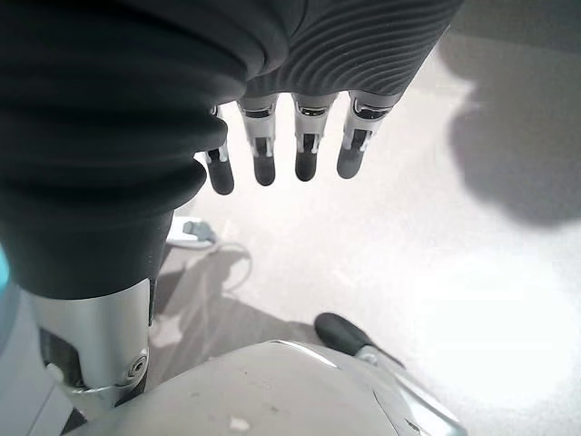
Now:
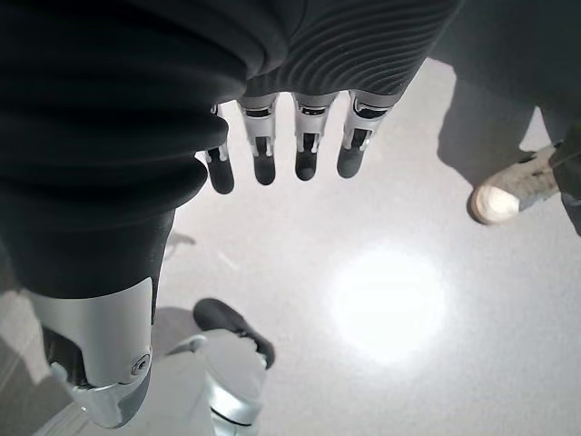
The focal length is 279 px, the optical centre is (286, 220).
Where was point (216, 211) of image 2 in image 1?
[329, 225]
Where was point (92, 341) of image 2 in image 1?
on the gripper
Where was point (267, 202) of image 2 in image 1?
[380, 213]
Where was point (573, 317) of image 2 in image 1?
out of view
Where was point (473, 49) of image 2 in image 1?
out of view
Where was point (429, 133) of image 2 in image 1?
out of view
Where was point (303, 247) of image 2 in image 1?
[426, 260]
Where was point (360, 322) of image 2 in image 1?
[506, 345]
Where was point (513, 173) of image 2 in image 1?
out of view
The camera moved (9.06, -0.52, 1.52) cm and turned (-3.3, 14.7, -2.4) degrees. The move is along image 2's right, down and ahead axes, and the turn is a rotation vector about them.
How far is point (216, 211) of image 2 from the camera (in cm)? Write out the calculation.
Match in image 1: (329, 225)
Lens distortion: small
Without the rotation = (329, 225) rotated by (3.3, -14.7, 2.4) degrees = (257, 209)
Disparity in x = 257 − 216 = 41 px
Pixels from centre = 257 − 286 = -29 px
Depth = (focal length × move right − pixels from centre × move ahead) ÷ disparity = (279 × 9.06 − (-29) × 1.52) ÷ 41 = (2527.74 − (-44.08)) ÷ 41 = 2571.82 ÷ 41 = 62.7 cm
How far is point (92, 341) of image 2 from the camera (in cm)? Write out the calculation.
Match in image 1: it moves with the camera, so can't triangulate
Depth by eye ≈ 6.2 cm
